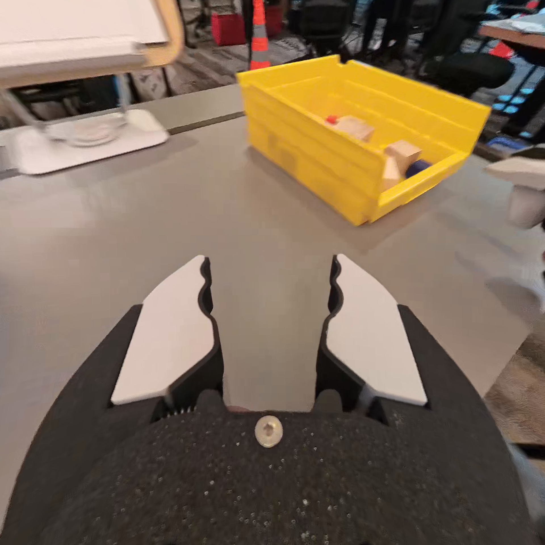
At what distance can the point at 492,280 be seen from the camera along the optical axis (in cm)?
26.6

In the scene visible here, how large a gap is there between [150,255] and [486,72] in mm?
2246

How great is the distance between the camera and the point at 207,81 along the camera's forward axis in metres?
2.476

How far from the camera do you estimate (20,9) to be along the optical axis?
0.253 metres

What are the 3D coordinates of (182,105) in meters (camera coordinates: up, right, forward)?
(0.374, -0.202, 0.513)

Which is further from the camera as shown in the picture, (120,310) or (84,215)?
(84,215)

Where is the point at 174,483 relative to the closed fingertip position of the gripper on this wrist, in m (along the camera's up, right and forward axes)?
(-0.048, -0.017, -0.101)

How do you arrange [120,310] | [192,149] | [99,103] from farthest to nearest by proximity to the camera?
1. [99,103]
2. [192,149]
3. [120,310]

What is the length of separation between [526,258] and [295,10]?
9.961 ft

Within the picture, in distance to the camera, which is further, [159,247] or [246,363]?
[159,247]

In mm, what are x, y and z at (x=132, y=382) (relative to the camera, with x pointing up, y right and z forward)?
(-30, -38, 62)

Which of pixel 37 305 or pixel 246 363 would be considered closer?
pixel 246 363

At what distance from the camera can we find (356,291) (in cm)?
9.6

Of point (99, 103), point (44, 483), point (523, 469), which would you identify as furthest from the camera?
point (99, 103)

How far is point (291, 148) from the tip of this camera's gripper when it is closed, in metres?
0.256

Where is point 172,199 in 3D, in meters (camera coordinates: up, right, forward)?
(0.104, -0.143, 0.328)

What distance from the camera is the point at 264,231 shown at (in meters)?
0.298

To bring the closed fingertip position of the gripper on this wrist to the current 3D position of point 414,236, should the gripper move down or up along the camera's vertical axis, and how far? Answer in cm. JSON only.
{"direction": "up", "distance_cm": 3.8}

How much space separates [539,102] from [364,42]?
2778 mm

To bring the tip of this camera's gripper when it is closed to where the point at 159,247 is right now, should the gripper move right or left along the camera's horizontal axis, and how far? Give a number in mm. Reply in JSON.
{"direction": "left", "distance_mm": 135}

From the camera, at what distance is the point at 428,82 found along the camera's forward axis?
161.2 centimetres

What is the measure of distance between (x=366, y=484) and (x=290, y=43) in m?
4.868

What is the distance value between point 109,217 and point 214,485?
0.350 metres

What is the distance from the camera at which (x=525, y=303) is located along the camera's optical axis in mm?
250

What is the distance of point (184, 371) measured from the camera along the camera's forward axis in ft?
0.213

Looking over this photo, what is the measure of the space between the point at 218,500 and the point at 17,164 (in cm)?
55.1

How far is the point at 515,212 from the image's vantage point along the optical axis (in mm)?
226
